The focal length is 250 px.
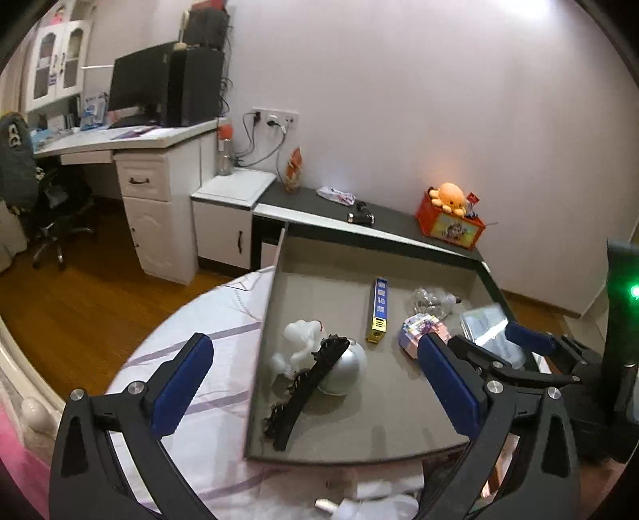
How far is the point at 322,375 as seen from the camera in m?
0.15

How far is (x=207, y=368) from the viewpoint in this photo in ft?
0.32

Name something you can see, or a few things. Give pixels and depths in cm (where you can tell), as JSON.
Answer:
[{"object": "grey tray", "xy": [399, 404], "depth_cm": 18.3}, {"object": "white desk", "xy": [156, 180], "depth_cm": 76.5}, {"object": "black toothed hair clip", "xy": [308, 394], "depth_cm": 15.2}, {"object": "office chair", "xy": [56, 200]}, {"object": "silver dome", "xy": [348, 370], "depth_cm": 16.5}]

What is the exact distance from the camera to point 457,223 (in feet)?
3.46

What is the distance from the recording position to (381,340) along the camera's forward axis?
9.29 inches

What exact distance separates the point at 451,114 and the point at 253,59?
1023 millimetres

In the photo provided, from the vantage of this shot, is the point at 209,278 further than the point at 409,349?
Yes

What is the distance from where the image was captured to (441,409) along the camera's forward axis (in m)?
0.18

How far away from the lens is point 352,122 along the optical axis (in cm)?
104.7

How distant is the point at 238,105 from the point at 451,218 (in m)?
1.21

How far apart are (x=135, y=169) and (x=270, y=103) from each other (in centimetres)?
70.9

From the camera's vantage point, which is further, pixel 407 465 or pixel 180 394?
pixel 407 465

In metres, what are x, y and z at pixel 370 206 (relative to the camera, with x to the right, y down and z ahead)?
(0.299, -0.298, 1.249)

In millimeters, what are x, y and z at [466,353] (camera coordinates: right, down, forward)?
(98, 58, 128)

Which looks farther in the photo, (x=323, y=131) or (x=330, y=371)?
(x=323, y=131)

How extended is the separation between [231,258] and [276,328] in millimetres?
1019

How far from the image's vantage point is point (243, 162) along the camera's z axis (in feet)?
4.04

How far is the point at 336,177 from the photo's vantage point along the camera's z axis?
123.4 centimetres
